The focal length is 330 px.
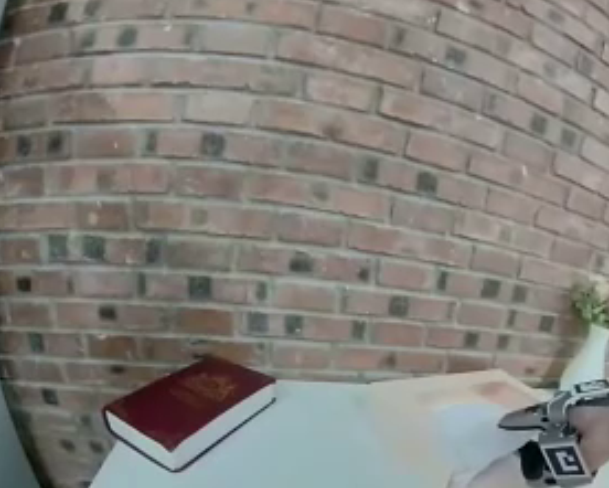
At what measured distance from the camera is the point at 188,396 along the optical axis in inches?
21.19

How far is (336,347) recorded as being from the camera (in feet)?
2.245

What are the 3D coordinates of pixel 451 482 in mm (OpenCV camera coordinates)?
(184, 332, 358)

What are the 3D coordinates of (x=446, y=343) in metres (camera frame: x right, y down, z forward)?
(0.304, 0.211, 0.675)

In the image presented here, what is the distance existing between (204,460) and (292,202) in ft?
1.470

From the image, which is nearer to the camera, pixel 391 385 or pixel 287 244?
pixel 391 385

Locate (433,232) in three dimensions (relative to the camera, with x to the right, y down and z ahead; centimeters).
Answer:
(24.8, -3.1, 65.4)

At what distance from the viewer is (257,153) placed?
65.6cm

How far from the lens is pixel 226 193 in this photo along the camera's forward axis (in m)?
0.665

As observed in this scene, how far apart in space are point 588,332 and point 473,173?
21.86 inches

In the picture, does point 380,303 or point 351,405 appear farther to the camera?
point 380,303

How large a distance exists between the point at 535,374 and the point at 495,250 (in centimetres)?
37.3

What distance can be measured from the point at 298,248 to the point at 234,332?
206 mm

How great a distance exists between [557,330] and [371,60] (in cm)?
74.8

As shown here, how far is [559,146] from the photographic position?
2.049 ft

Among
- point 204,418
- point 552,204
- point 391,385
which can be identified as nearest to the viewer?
point 204,418

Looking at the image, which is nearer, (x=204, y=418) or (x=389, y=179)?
(x=204, y=418)

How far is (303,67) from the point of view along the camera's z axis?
0.639 metres

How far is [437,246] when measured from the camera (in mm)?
656

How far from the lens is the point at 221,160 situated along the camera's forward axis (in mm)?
660

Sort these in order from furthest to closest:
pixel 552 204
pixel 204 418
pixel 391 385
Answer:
pixel 552 204 → pixel 391 385 → pixel 204 418

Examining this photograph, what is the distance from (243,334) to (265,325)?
48 millimetres

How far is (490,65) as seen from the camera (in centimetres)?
61.9
